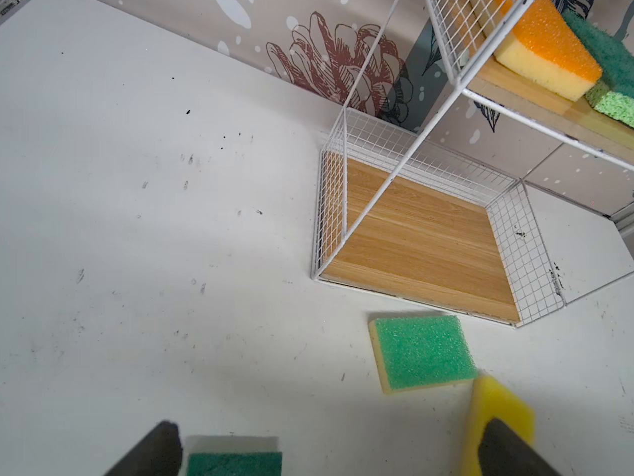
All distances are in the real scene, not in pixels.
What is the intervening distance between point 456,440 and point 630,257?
0.648 meters

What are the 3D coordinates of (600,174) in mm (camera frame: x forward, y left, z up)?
(703, -609, 125)

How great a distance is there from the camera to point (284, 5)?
0.508 m

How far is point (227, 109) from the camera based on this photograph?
466 mm

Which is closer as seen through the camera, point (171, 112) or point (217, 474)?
point (217, 474)

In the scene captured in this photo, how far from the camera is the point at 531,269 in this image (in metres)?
0.543

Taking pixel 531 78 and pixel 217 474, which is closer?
pixel 531 78

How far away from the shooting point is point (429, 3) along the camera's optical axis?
25.8cm

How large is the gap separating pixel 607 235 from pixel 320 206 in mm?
676

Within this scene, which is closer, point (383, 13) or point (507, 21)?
point (507, 21)

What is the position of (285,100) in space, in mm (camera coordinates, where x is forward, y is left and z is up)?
(525, 47, 198)

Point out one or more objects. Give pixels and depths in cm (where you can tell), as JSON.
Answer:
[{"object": "loose yellow sponge", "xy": [496, 418]}, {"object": "lighter green sponge", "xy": [424, 353], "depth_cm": 35.9}]

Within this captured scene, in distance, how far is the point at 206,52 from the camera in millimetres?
510

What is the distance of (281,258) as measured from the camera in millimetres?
378

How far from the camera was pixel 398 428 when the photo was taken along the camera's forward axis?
0.327 metres

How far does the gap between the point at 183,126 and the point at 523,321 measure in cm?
51.9

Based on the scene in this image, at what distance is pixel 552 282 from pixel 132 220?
61.3 centimetres

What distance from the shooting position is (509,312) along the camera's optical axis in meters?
0.449
